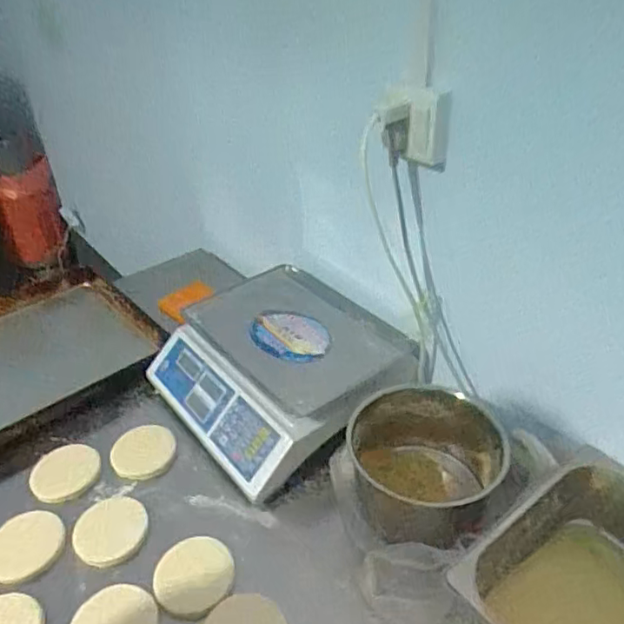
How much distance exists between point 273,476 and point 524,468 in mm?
323

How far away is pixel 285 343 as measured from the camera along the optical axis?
922mm

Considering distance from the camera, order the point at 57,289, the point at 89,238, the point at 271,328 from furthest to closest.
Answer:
1. the point at 89,238
2. the point at 57,289
3. the point at 271,328

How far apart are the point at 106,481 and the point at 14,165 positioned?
2185 millimetres

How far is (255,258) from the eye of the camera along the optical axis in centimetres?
131.7

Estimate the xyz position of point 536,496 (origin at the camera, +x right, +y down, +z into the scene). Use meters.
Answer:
(0.254, 0.209, 0.642)

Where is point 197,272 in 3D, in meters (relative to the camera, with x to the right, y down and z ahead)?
(-0.289, -0.100, 1.438)

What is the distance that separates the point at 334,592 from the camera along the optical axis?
0.682 meters

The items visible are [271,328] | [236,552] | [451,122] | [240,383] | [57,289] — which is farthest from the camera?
[57,289]

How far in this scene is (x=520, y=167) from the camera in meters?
0.751

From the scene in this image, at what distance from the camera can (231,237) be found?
1.275 meters

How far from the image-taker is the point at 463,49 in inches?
21.11

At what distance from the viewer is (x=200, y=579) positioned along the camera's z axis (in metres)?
0.680

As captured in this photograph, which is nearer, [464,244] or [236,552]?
[236,552]

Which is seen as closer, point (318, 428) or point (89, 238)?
point (318, 428)

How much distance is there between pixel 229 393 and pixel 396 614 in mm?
378

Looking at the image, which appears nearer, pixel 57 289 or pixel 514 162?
pixel 514 162

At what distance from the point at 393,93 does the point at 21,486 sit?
747mm

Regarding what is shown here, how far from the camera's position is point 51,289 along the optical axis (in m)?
1.283

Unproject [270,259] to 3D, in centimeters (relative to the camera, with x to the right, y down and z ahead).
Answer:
(-9.5, -12.1, 130.7)

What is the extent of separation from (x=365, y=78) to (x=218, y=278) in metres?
0.943

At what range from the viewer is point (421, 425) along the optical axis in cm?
82.4

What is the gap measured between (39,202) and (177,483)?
2063 millimetres
